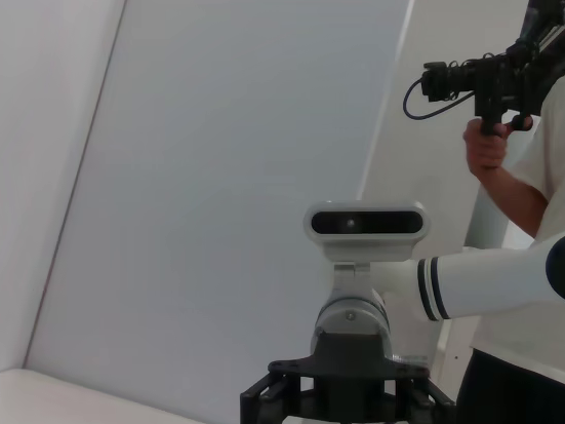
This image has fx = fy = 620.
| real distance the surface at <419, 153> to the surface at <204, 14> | 49.8 inches |
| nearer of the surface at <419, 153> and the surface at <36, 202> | the surface at <36, 202> |
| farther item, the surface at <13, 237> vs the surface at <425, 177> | the surface at <425, 177> |
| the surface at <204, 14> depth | 34.4 inches |
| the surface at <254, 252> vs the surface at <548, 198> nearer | the surface at <254, 252> |
